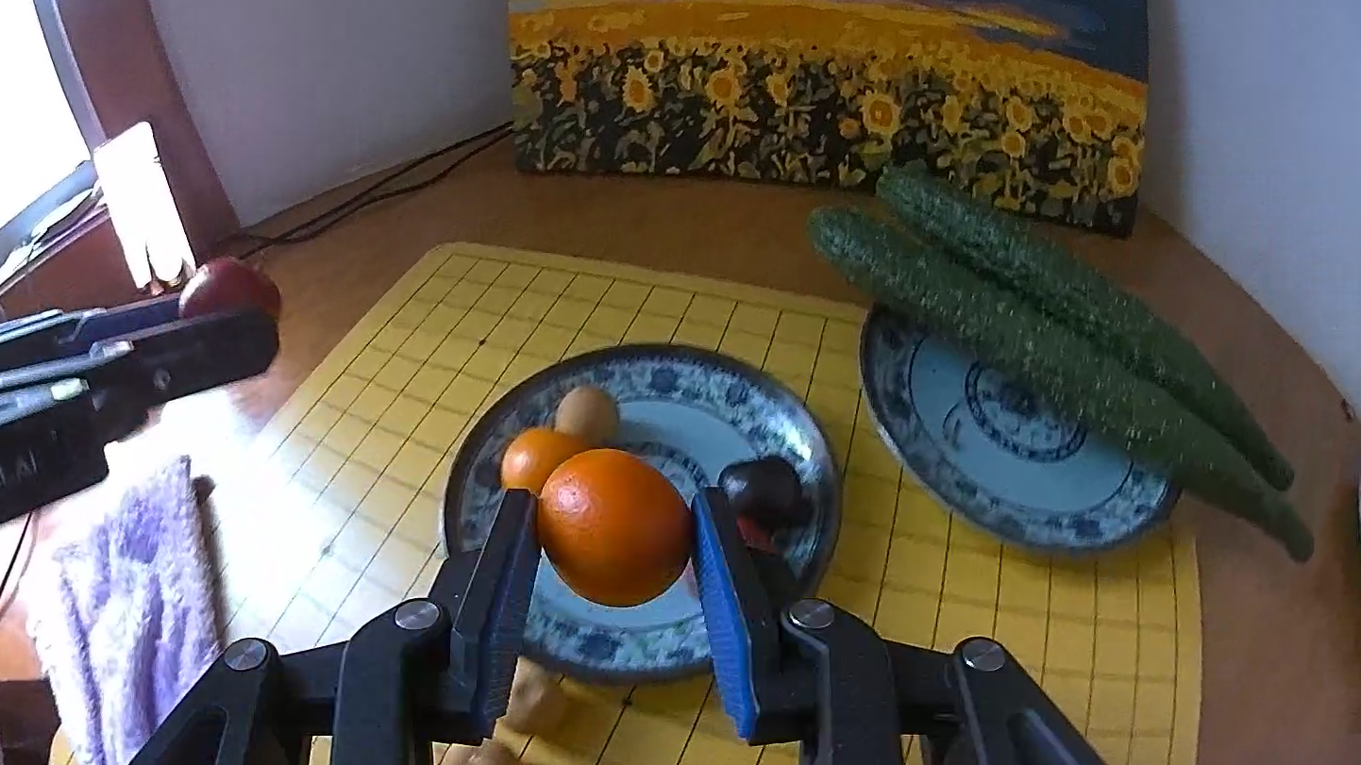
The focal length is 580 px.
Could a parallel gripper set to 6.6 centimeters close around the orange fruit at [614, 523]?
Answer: yes
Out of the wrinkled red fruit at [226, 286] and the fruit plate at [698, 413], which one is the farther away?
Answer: the fruit plate
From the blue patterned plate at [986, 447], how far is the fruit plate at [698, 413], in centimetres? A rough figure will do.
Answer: 13 centimeters
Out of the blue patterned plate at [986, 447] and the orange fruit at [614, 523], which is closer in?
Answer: the orange fruit
